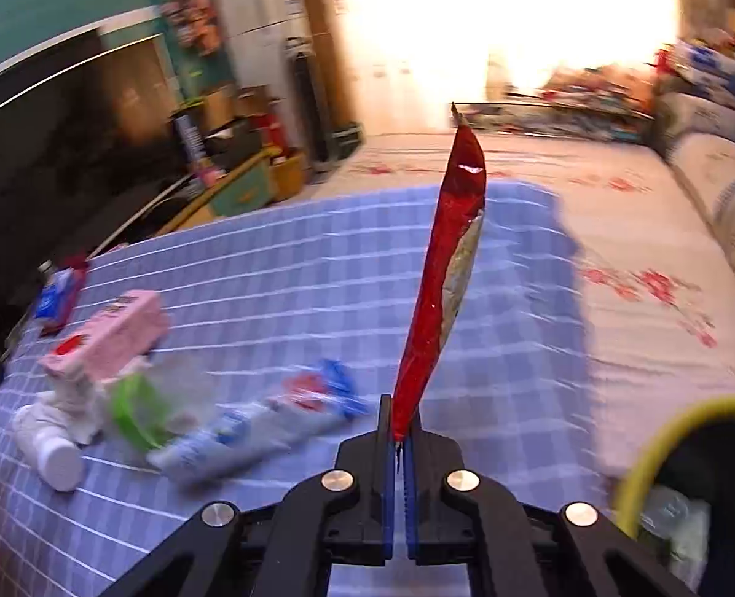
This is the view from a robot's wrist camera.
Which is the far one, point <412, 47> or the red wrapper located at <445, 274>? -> point <412, 47>
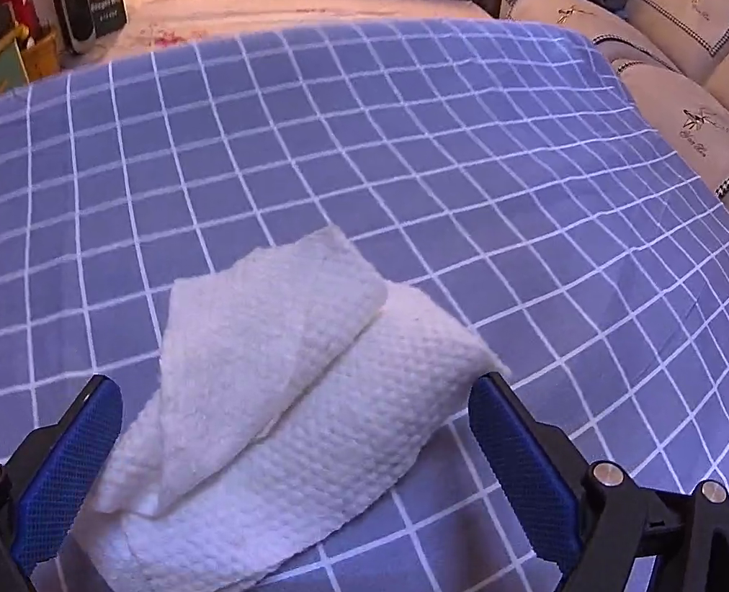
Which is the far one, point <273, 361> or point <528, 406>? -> point <528, 406>
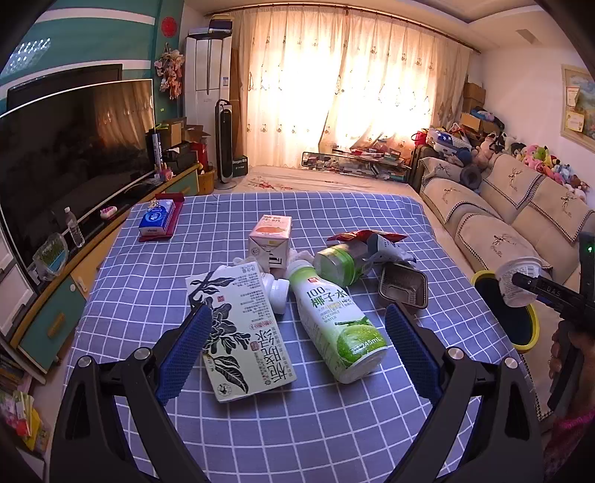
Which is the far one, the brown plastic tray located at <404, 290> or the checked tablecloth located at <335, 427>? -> the brown plastic tray
